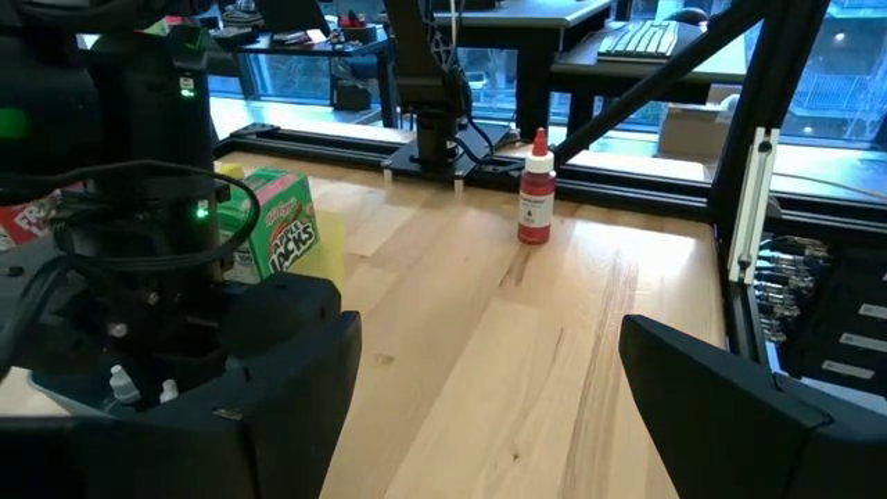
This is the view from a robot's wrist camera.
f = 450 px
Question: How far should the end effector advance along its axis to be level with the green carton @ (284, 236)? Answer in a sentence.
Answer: Looking down the gripper's axis, the fingertips are behind the green carton by 23.1 centimeters.

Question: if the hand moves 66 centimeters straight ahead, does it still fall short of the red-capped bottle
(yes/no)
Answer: no

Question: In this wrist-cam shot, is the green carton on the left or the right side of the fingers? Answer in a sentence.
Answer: For alignment with the green carton, the direction of travel is left.

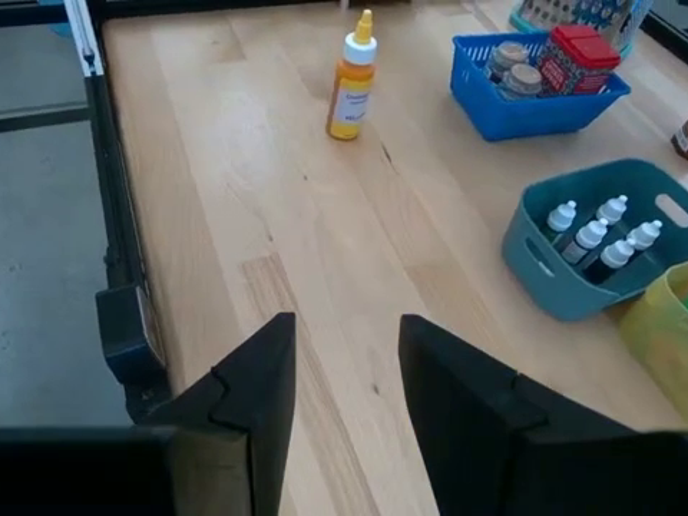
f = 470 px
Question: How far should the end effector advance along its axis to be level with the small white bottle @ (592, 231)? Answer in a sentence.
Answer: Looking down the gripper's axis, the fingertips are behind the small white bottle @ (592, 231) by 25.3 centimeters.

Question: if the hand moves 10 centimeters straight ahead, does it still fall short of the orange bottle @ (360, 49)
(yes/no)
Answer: yes

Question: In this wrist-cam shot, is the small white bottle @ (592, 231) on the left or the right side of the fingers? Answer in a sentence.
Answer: For alignment with the small white bottle @ (592, 231), the direction of travel is right.

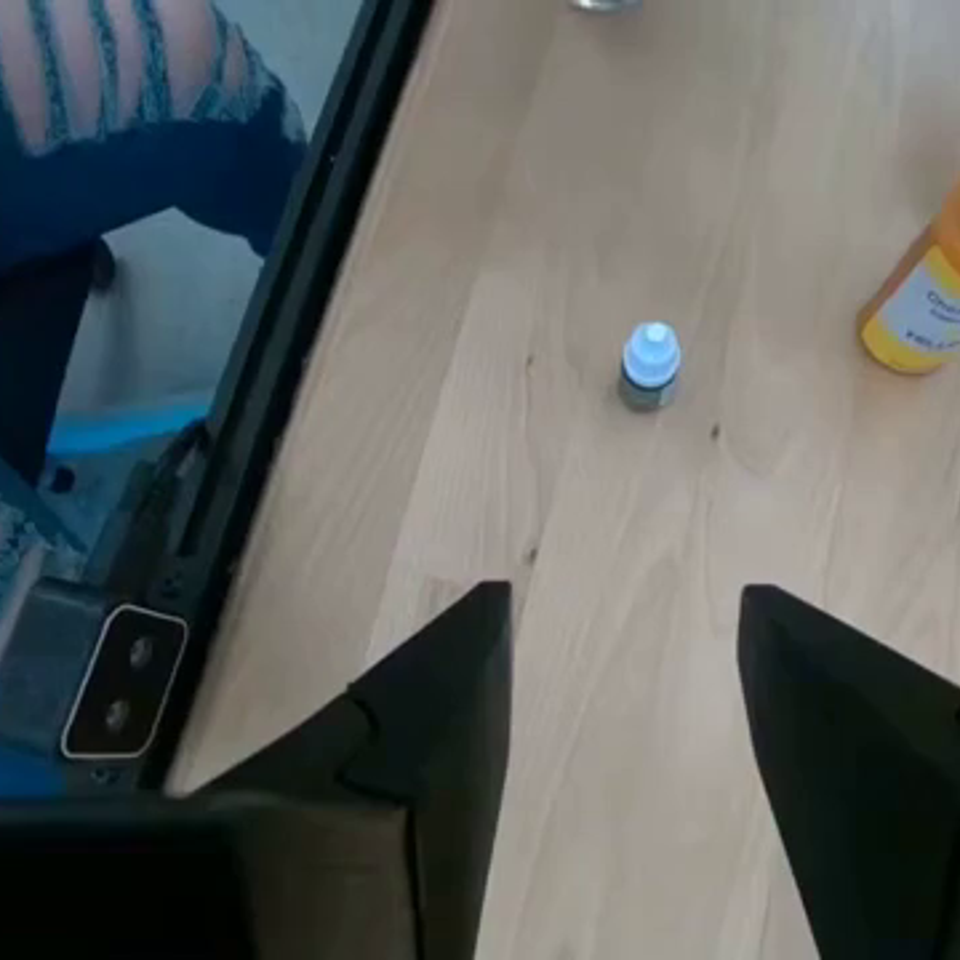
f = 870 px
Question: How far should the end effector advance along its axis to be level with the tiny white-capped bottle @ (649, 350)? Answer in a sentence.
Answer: Looking down the gripper's axis, the fingertips are behind the tiny white-capped bottle @ (649, 350) by 16.7 centimeters.

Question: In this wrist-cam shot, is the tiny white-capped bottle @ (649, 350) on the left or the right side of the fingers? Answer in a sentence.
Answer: For alignment with the tiny white-capped bottle @ (649, 350), the direction of travel is right.

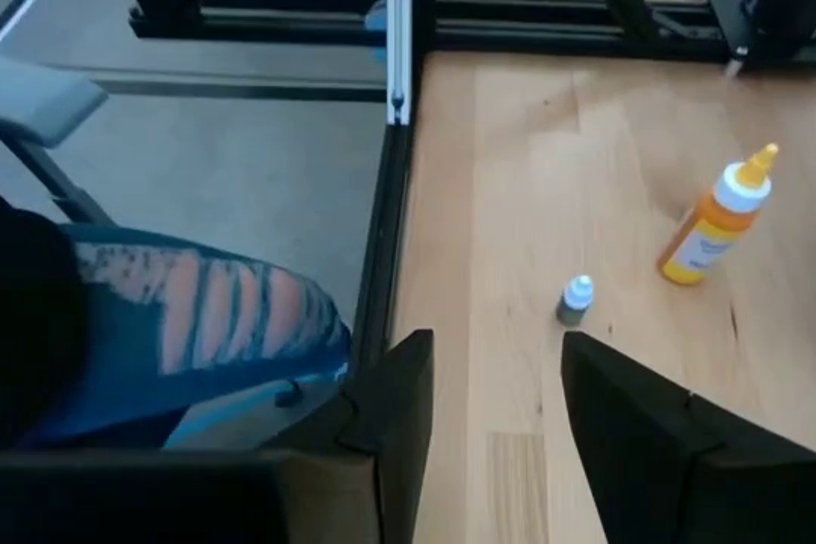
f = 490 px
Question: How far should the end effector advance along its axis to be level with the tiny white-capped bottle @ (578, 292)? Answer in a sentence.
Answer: Looking down the gripper's axis, the fingertips are behind the tiny white-capped bottle @ (578, 292) by 18.6 centimeters.

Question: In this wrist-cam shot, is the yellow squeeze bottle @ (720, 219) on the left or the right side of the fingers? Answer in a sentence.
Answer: For alignment with the yellow squeeze bottle @ (720, 219), the direction of travel is right.

